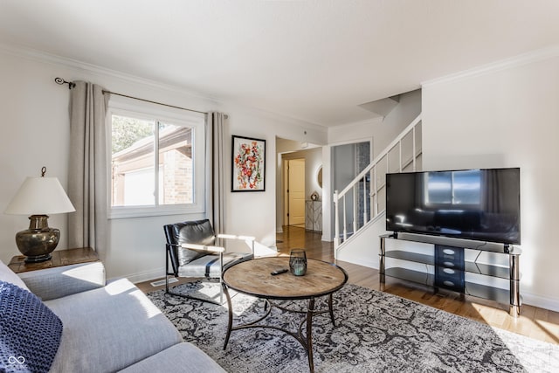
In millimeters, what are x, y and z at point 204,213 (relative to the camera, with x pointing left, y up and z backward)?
(1066, -387, -3965)

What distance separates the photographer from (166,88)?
11.8 feet

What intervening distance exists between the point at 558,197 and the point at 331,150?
3826 mm

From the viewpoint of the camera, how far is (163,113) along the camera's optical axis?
142 inches

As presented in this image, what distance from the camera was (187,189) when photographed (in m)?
3.88

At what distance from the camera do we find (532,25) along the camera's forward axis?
228 cm

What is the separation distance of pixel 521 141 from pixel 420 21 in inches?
67.5

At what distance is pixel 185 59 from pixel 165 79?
2.19ft

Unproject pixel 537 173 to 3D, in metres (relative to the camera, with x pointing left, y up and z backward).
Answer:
(-2.54, 0.13, -2.73)

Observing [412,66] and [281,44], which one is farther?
[412,66]

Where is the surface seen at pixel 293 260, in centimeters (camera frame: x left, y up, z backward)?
(-11, -57, -214)

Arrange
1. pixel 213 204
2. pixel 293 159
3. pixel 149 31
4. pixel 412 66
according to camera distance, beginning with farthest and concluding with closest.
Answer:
pixel 293 159 → pixel 213 204 → pixel 412 66 → pixel 149 31

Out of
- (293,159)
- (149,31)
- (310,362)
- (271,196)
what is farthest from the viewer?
(293,159)

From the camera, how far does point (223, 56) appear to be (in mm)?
2801

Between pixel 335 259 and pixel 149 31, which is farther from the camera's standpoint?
pixel 335 259

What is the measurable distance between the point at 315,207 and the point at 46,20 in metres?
6.25

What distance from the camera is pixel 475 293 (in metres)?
2.73

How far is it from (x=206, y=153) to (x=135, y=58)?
146cm

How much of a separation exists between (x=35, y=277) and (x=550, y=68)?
4.68 meters

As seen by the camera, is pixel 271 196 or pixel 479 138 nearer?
pixel 479 138

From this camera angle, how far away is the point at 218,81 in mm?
3482

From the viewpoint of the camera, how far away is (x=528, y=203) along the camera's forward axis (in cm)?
277

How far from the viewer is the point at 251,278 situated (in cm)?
206
